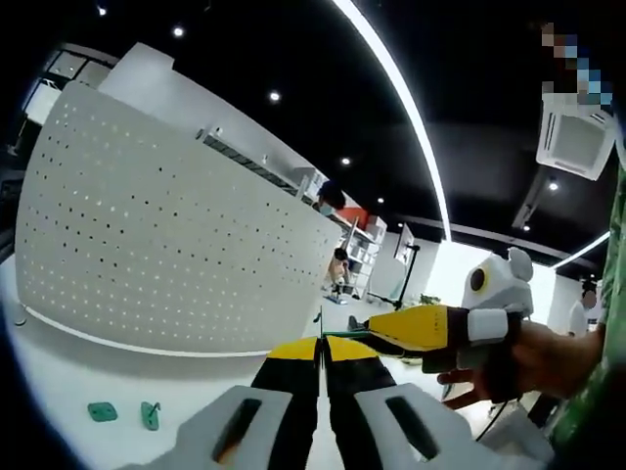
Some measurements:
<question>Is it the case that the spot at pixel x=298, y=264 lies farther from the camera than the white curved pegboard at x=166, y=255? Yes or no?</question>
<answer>Yes</answer>
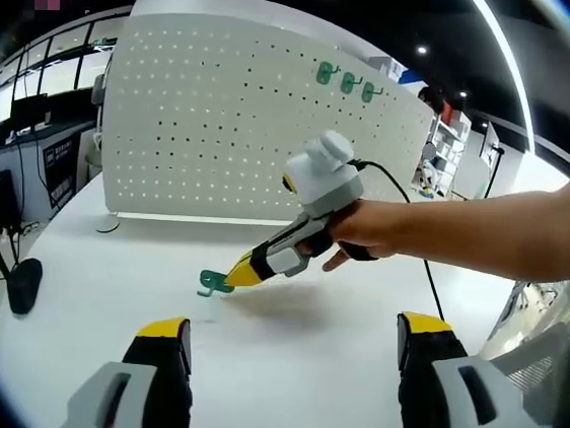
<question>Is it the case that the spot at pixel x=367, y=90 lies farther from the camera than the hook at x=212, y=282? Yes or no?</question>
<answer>Yes</answer>
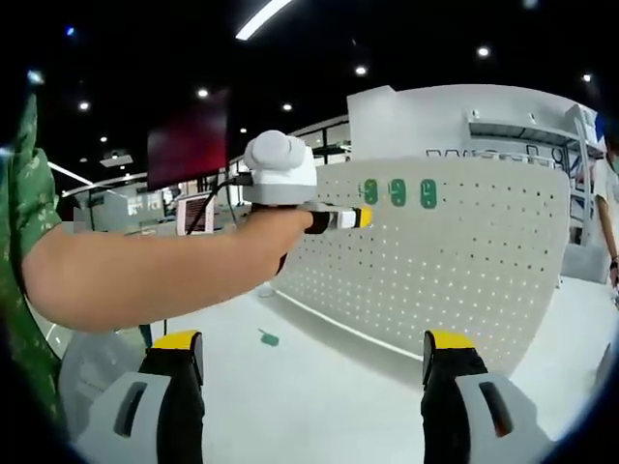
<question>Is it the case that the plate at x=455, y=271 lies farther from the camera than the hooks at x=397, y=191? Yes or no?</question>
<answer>No</answer>
